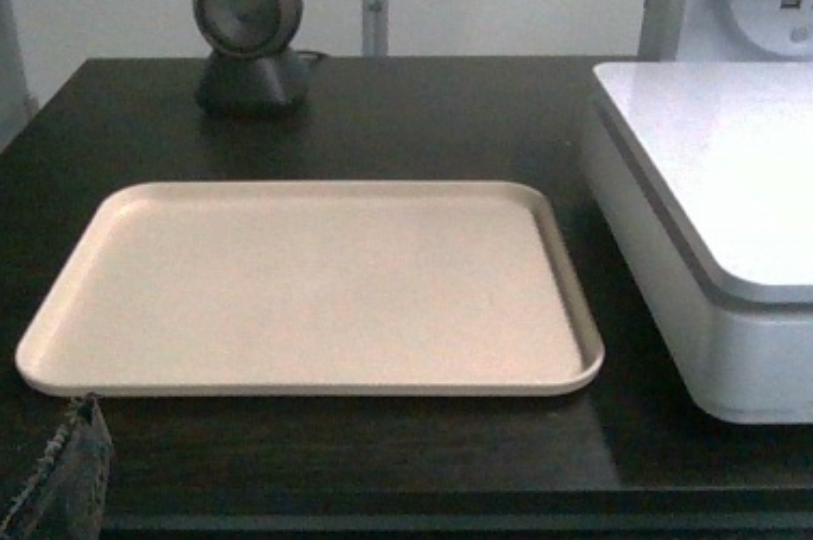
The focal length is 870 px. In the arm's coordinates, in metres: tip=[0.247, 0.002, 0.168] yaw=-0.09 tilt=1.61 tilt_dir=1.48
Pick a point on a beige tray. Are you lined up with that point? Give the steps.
Beige tray: pixel (200, 288)
Spot straight below the gripper: below the image
Gap right in the image ≈ -0.111 m
Gap up in the image ≈ 0.363 m
Image right, in the arm's axes = (cos(yaw), sin(yaw)) = (cos(-0.09), sin(-0.09)) = (0.996, -0.090)
Image up, in the arm's axes = (-sin(yaw), cos(yaw)) = (0.090, 0.996)
Move = gap right * image right + gap up * image up = -0.111 * (0.996, -0.090) + 0.363 * (0.090, 0.996) = (-0.078, 0.372) m
New position = tip + move = (0.247, 0.002) + (-0.078, 0.372) = (0.169, 0.374) m
Length of the move = sqrt((-0.078)^2 + 0.372^2) = 0.380 m
Lined up (within 0.02 m)? 0.380 >= 0.02, so no
